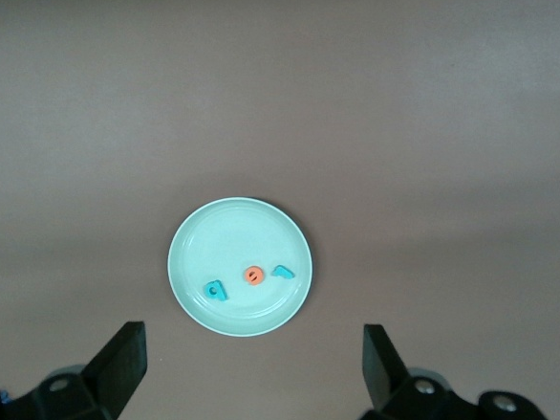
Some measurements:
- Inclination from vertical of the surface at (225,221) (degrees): 83
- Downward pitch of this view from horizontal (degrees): 79
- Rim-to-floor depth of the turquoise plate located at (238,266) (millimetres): 19
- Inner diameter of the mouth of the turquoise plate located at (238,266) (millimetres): 187
